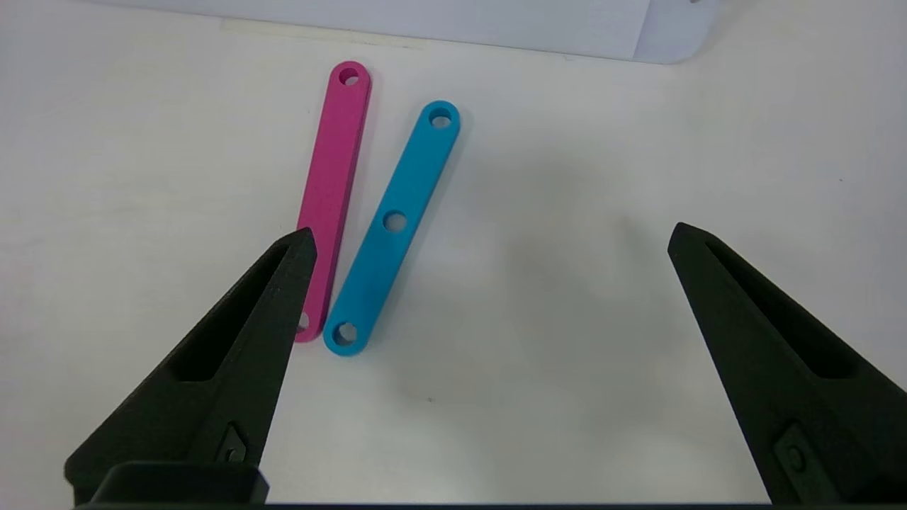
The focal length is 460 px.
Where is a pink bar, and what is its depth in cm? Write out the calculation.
Position in the image: (335, 153)
Opposite edges: (298, 341), (352, 62)
Apparent size = sqrt((352 - 298)^2 + (341 - 62)^2) = 284 px
Physical size ≈ 12.9 cm
Distance from the camera = focal length * physical size / apparent size = 460 * 12.9 / 284 = 20.9 cm
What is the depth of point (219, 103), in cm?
22.0
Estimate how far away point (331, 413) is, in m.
0.185
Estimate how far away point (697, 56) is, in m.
0.214
